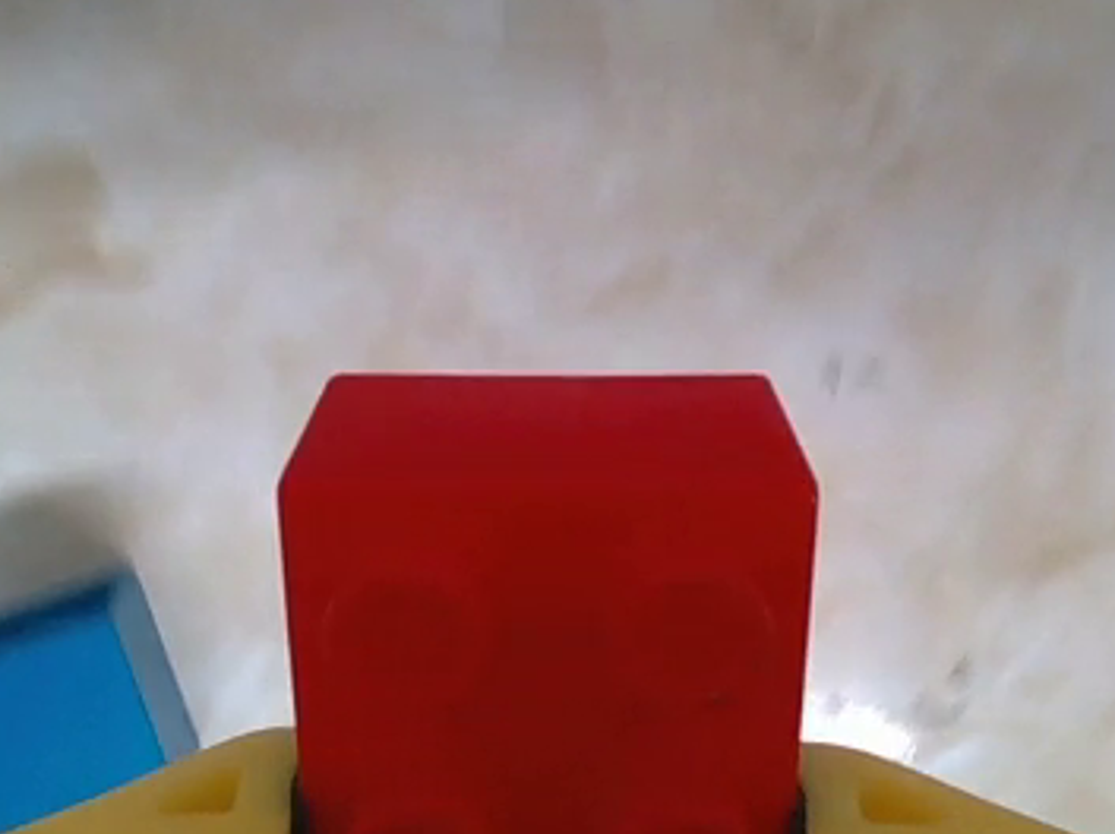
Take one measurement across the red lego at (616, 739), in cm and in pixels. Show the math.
Physical size ≈ 3.1 cm
Edge pixels: (298, 739), (797, 739)
Size in pixels = 797 - 298 = 499 px
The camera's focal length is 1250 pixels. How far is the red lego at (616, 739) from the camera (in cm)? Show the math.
Distance = focal length · physical size / size in pixels = 1250 · 3.1 / 499 = 7.8 cm
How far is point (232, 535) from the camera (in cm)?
23.3
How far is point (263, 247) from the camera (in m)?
0.23
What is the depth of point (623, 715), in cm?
7.6
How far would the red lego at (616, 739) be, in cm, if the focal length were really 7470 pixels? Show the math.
Distance = focal length · physical size / size in pixels = 7470 · 3.1 / 499 = 46.4 cm
